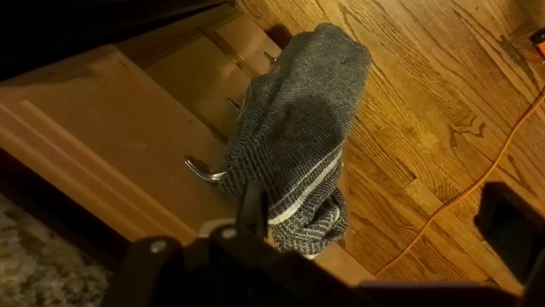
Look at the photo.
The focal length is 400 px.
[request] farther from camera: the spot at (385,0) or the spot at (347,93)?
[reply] the spot at (385,0)
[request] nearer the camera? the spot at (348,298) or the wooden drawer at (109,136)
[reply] the spot at (348,298)
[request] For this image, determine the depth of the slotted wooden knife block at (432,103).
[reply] There isn't a slotted wooden knife block in this view.
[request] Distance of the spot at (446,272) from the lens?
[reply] 1322 millimetres
